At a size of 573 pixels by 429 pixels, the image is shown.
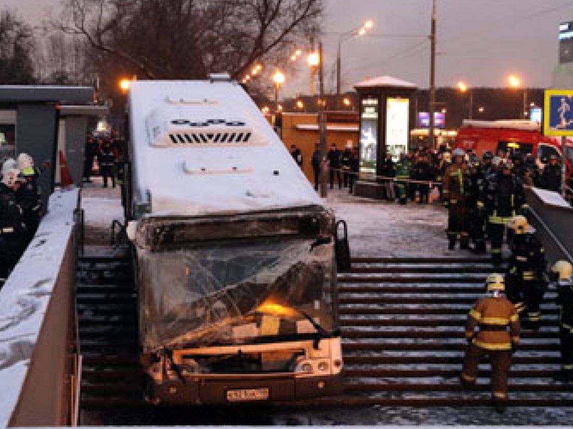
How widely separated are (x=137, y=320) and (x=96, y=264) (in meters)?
5.21

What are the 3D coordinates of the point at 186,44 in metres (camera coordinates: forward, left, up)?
(41.84, 4.70, 7.98)

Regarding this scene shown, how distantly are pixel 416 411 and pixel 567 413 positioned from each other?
6.71 ft

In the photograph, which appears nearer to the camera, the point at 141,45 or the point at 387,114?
the point at 387,114

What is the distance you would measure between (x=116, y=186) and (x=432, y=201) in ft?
35.3

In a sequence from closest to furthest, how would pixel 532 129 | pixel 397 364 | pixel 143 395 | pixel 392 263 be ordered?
1. pixel 143 395
2. pixel 397 364
3. pixel 392 263
4. pixel 532 129

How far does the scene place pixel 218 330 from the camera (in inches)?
380

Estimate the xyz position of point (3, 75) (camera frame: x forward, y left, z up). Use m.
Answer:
(65.09, 20.81, 10.29)

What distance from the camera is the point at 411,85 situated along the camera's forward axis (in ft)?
94.5

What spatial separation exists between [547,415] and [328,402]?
2900mm

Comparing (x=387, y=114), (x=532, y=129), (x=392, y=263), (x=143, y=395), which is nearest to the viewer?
(x=143, y=395)

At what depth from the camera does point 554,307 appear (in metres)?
15.0

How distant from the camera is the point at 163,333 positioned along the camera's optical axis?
31.4 ft

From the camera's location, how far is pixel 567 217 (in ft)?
53.7

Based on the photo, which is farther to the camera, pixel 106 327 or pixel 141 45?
pixel 141 45

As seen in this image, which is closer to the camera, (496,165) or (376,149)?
(496,165)

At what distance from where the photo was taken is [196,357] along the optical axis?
969cm

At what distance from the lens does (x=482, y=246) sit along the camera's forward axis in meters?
16.9

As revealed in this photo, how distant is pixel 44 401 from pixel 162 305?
2809 millimetres

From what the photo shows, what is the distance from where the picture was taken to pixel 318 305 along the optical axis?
9986 millimetres

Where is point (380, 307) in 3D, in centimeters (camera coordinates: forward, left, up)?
(1441, -149, -149)

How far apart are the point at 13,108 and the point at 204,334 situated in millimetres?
11180

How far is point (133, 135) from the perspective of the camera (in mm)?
12198
